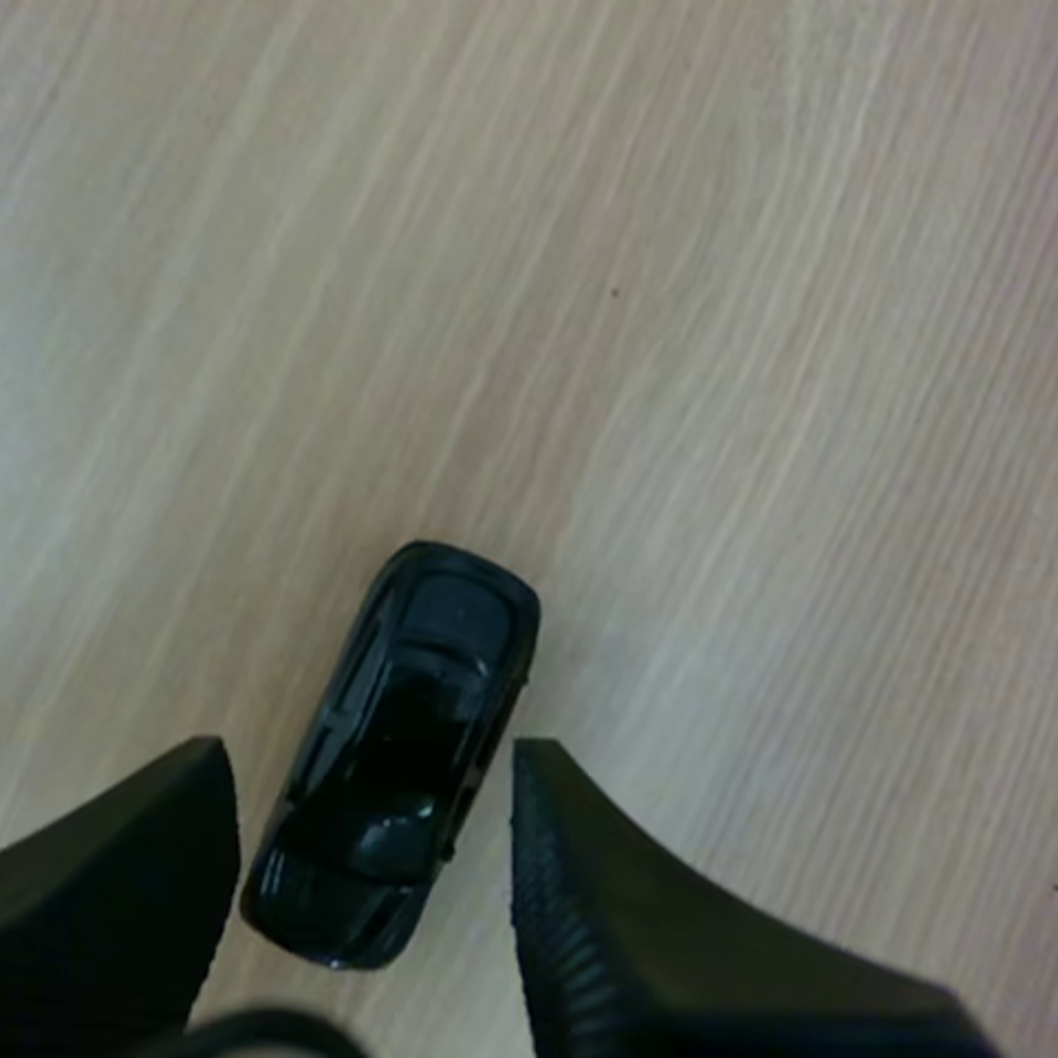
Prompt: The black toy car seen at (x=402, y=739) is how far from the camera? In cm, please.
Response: Approximately 13 cm.

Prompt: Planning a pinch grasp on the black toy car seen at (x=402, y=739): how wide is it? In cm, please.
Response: Approximately 3 cm.

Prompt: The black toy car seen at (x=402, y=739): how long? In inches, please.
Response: Approximately 3 in.

